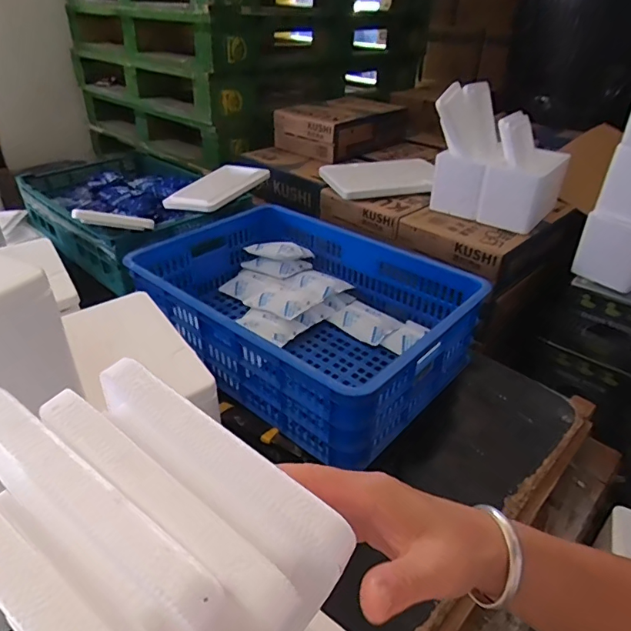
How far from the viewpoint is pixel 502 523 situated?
0.304 m

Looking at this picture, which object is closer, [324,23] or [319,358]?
[319,358]

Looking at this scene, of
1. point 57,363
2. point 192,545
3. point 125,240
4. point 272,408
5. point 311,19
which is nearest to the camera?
point 192,545

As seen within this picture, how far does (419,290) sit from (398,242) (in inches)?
8.61

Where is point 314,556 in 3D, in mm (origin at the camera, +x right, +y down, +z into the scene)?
(-1, 113, 225)

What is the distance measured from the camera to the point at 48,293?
454mm

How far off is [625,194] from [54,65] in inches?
81.59

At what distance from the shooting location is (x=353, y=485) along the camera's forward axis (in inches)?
11.05

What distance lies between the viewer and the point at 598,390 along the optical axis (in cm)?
104.4

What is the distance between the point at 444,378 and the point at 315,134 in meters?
0.889

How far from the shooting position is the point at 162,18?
148.7cm

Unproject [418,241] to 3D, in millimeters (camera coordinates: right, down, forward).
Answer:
(238, -171, 1099)

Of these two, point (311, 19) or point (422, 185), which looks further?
point (311, 19)

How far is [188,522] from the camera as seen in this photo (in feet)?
0.713

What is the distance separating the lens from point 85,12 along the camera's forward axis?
1.726 m

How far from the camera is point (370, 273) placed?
1.047 m

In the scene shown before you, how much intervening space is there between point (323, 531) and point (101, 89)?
2138mm

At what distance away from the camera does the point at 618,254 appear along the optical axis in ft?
3.239

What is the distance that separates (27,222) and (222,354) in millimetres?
942

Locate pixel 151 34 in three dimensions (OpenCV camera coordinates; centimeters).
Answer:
(-53.1, -91.4, 155.6)

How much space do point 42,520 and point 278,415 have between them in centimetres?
59.1

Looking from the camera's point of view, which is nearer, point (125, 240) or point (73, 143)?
point (125, 240)

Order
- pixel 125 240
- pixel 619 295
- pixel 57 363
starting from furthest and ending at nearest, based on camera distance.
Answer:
pixel 125 240
pixel 619 295
pixel 57 363
